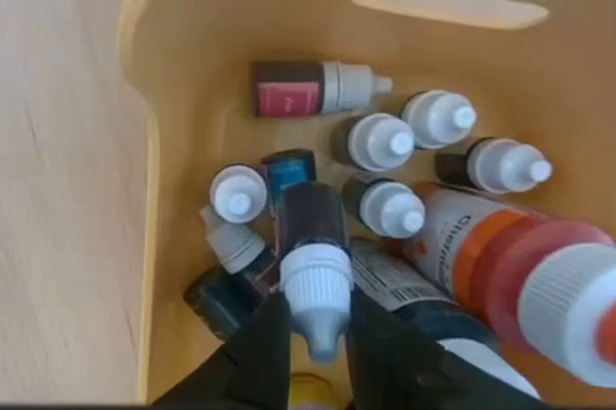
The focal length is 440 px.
<question>Which way, and how far, should the hand shift sideways to be centered on the big orange-capped bottle at [591, 288]?
[A] 5.6 centimeters left [B] 5.6 centimeters right</question>
<answer>[B] 5.6 centimeters right</answer>
<question>I want to point straight at the big orange-capped bottle at [591, 288]. In my camera view, up or down?
[A] up [B] down</question>
<answer>[A] up</answer>
<question>Find the distance between the big orange-capped bottle at [591, 288] and the camera.
[A] 4.9 centimeters [B] 9.0 centimeters [C] 2.6 centimeters [D] 16.5 centimeters</question>
<answer>[B] 9.0 centimeters</answer>
